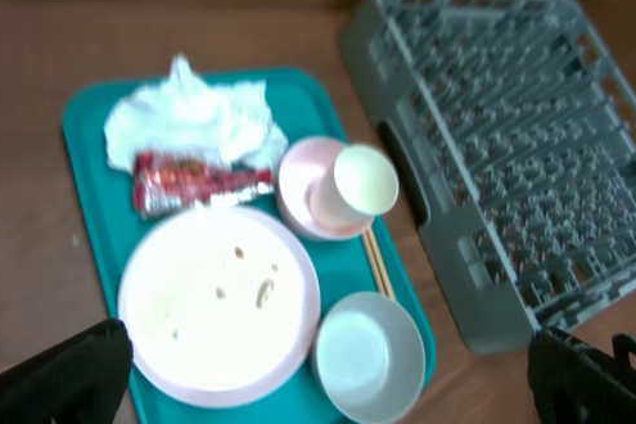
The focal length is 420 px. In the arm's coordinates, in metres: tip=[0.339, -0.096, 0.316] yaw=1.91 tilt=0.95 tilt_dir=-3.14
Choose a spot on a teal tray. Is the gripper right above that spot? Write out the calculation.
Teal tray: at (297, 404)
Going straight down, the gripper lands at: (176, 365)
Gap right in the picture: about 0.116 m
Gap up in the picture: about -0.031 m
Picture right, in the arm's axes = (cos(yaw), sin(yaw)) = (cos(1.91), sin(1.91)) = (-0.333, 0.943)
Picture up, in the arm's axes = (-sin(yaw), cos(yaw)) = (-0.943, -0.333)
Move = gap right * picture right + gap up * picture up = 0.116 * (-0.333, 0.943) + (-0.031) * (-0.943, -0.333) = (-0.009, 0.120) m
Goal = tip + move = (0.339, -0.096) + (-0.009, 0.120) = (0.330, 0.024) m
Length of the move = sqrt((-0.009)^2 + 0.120^2) = 0.120 m
Lined up (within 0.02 m)? 0.120 >= 0.02, so no
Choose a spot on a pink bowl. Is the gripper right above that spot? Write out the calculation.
Pink bowl: at (311, 156)
Going straight down, the gripper lands at: (176, 365)
Gap right in the picture: about 0.106 m
Gap up in the picture: about 0.216 m
Picture right, in the arm's axes = (cos(yaw), sin(yaw)) = (cos(1.91), sin(1.91)) = (-0.333, 0.943)
Picture up, in the arm's axes = (-sin(yaw), cos(yaw)) = (-0.943, -0.333)
Move = gap right * picture right + gap up * picture up = 0.106 * (-0.333, 0.943) + 0.216 * (-0.943, -0.333) = (-0.239, 0.028) m
Goal = tip + move = (0.339, -0.096) + (-0.239, 0.028) = (0.100, -0.068) m
Length of the move = sqrt((-0.239)^2 + 0.028^2) = 0.241 m
Lined up (within 0.02 m)? 0.241 >= 0.02, so no
